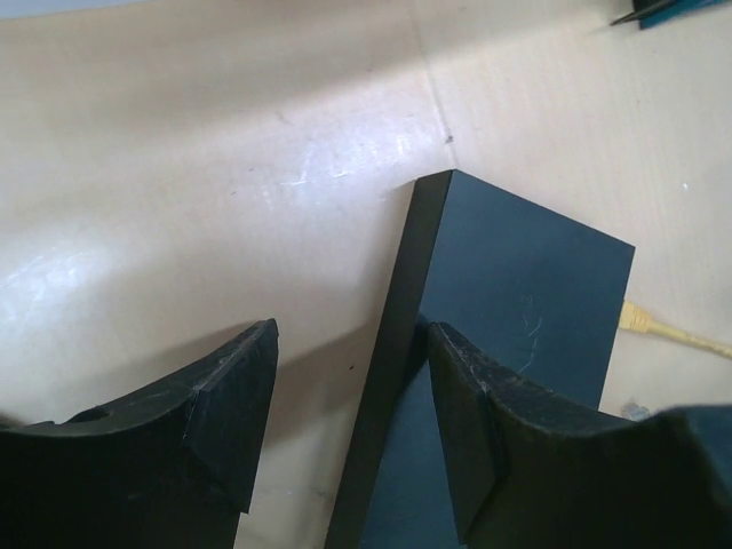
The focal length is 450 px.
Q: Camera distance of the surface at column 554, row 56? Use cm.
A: 19.5 centimetres
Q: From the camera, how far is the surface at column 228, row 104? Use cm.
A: 14.3 centimetres
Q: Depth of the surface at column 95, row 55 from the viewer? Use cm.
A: 12.7 centimetres
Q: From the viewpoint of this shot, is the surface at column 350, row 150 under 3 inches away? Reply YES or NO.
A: NO
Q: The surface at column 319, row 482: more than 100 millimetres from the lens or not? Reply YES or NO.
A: YES
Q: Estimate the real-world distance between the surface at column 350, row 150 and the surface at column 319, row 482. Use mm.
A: 122 millimetres
